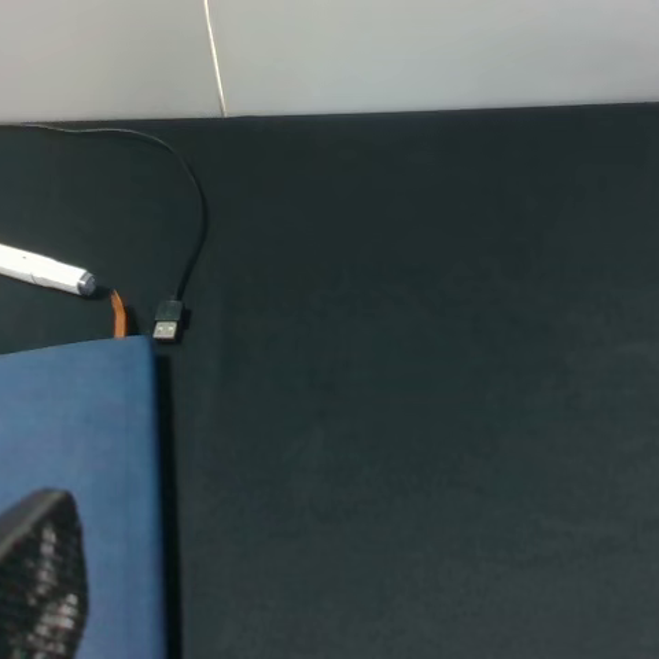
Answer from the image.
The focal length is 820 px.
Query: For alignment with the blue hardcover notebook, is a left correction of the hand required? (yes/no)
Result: yes
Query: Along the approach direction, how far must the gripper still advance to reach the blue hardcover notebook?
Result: 0.257 m
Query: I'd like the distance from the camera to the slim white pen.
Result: 0.494 m
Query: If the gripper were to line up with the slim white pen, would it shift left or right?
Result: left
